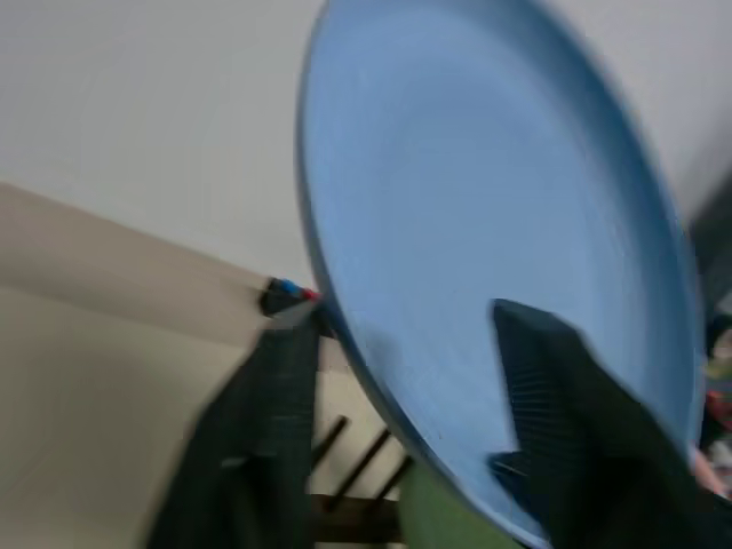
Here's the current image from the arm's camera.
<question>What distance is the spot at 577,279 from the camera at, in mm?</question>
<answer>194 mm</answer>
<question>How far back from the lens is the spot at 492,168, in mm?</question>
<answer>179 mm</answer>
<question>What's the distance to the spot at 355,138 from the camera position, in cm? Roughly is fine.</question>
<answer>13 cm</answer>
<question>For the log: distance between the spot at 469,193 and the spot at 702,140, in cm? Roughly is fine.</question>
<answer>97 cm</answer>
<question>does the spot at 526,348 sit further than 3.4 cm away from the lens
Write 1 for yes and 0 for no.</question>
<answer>1</answer>
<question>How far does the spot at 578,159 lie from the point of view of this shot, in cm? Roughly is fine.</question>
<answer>21 cm</answer>
